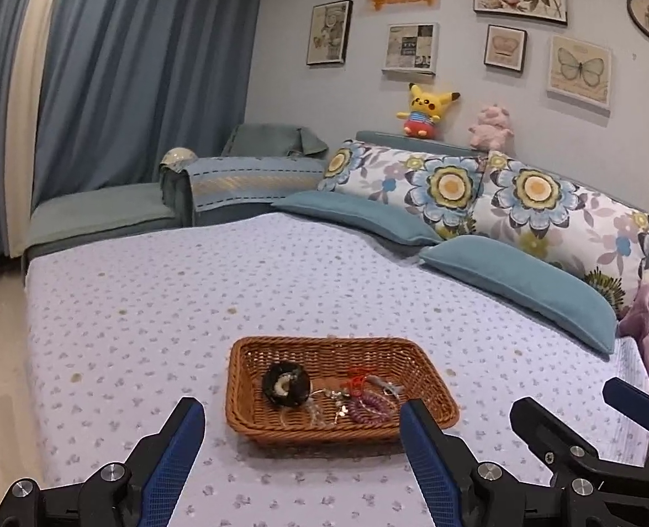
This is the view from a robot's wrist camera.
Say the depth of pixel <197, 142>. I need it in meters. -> 2.339 m
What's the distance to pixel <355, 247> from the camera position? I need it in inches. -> 42.6 in
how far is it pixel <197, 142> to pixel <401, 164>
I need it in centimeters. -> 169.6 cm
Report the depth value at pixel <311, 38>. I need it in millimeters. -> 1856 mm
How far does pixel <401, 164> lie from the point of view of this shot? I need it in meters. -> 1.312 m
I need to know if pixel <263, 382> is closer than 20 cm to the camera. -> no
